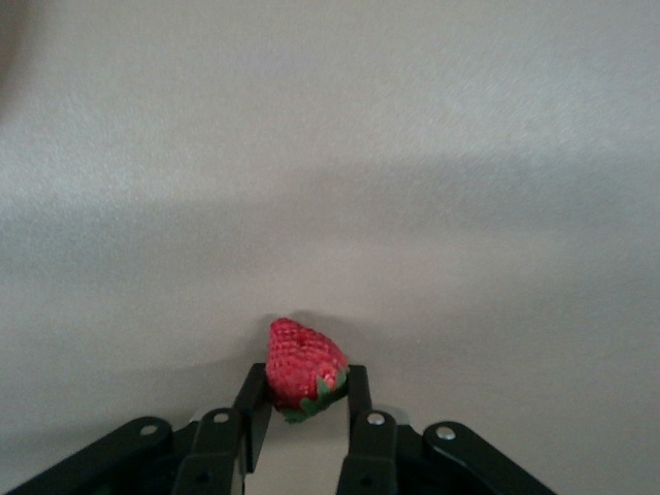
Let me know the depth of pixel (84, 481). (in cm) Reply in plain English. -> About 9 centimetres from the camera.
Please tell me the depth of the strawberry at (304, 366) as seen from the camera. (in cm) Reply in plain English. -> 14 centimetres from the camera.
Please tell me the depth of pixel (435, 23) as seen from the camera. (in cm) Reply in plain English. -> Maybe 15 centimetres.
